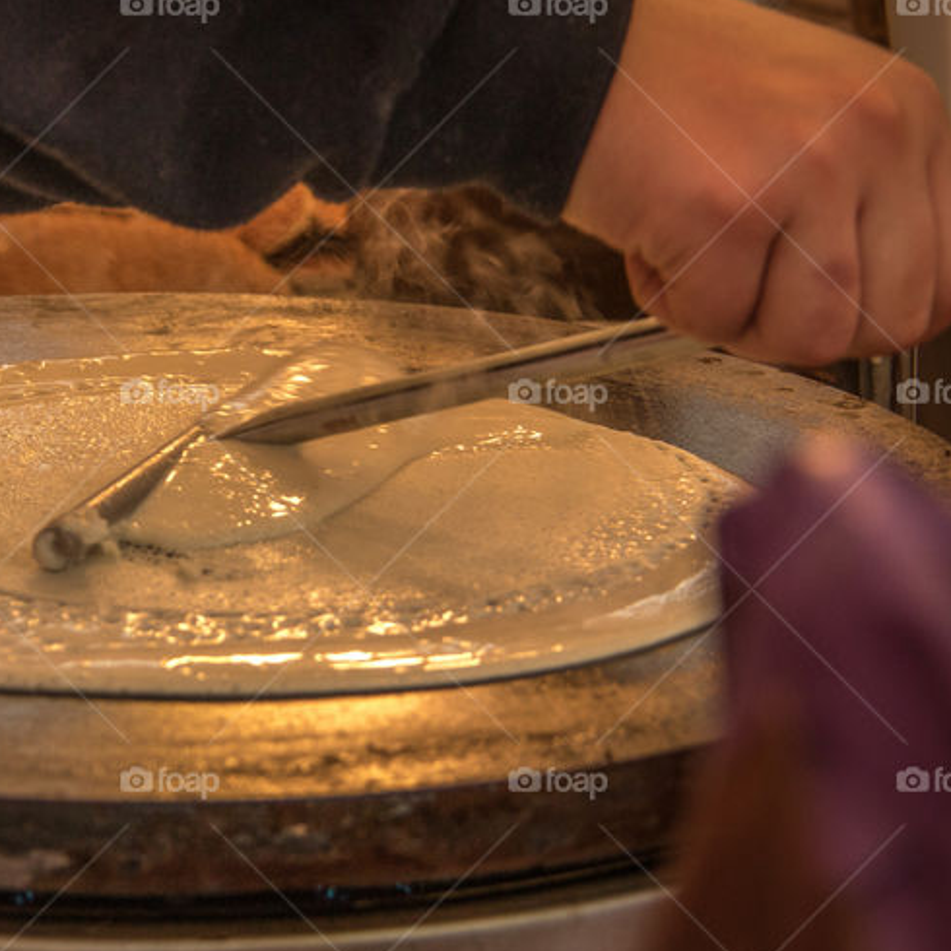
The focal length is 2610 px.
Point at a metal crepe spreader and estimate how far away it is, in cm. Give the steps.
Location: (356, 418)
Edges: (41, 528), (699, 342)
Size in the image = sqrt((699 - 41)**2 + (528 - 342)**2) = 684 px
Real size ~ 17.2 cm
Distance = focal length * real size / size in the image = 2610 * 17.2 / 684 = 65.6 cm
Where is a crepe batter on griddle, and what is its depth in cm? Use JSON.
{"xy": [189, 571], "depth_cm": 64.9}
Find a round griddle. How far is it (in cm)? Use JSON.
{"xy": [2, 750], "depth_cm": 56.0}
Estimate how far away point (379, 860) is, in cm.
54.1
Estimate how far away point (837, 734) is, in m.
0.368
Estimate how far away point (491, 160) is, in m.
0.636
